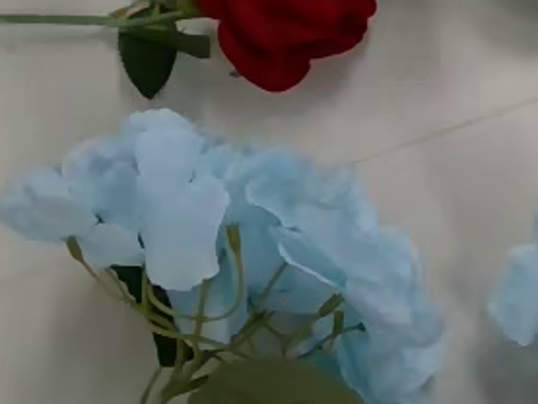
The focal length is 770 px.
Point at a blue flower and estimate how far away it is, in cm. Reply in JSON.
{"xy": [296, 243], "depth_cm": 24.0}
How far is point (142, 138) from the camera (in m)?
0.260
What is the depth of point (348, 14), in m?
0.347
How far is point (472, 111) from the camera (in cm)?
34.9
